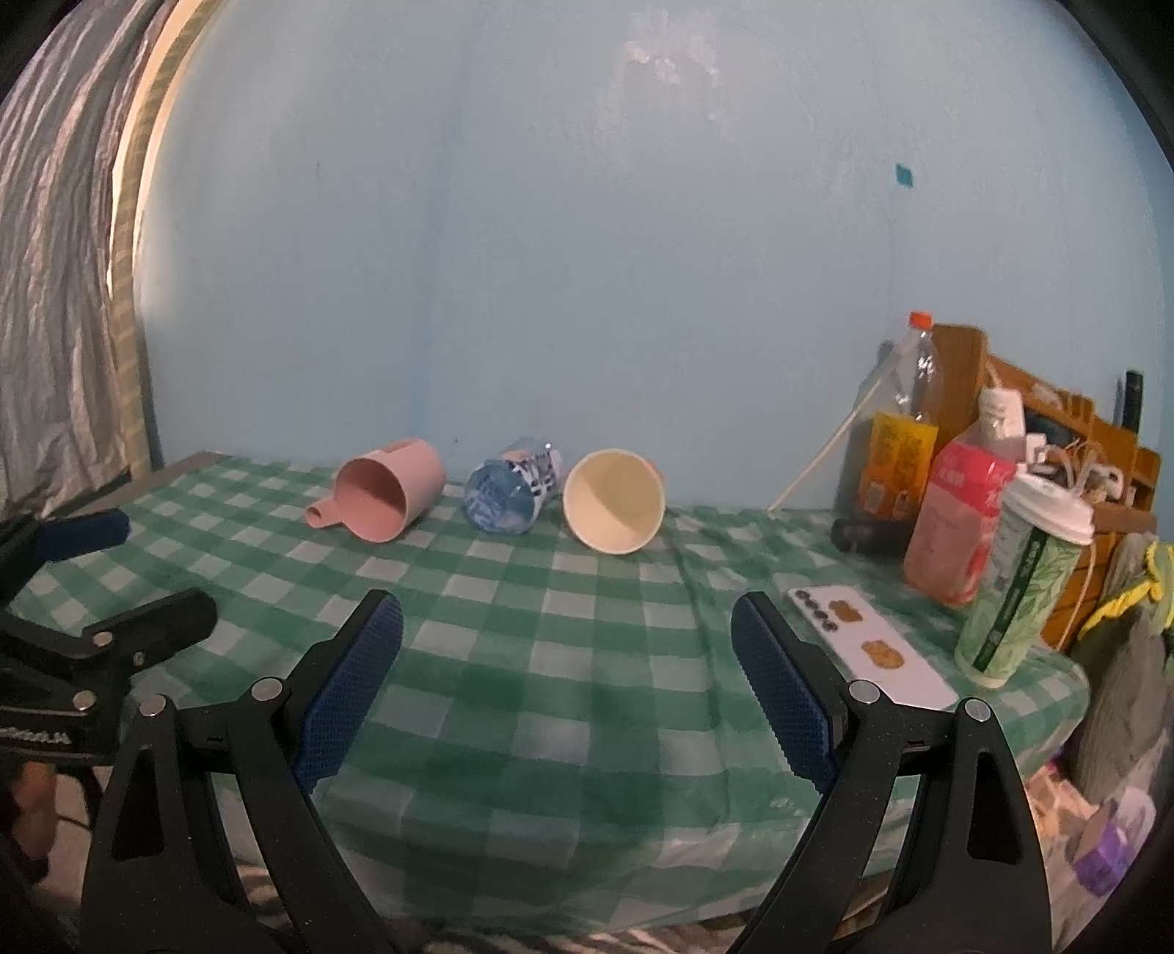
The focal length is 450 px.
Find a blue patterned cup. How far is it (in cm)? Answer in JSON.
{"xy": [513, 493], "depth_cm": 37.5}
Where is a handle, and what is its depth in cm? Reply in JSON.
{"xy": [323, 513], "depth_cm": 35.3}
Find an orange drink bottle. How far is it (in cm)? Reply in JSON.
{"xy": [899, 433], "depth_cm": 39.8}
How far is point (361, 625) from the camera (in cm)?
8.9
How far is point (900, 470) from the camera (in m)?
0.401
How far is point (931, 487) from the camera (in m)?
0.313
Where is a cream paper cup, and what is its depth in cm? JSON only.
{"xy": [615, 500], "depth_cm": 42.4}
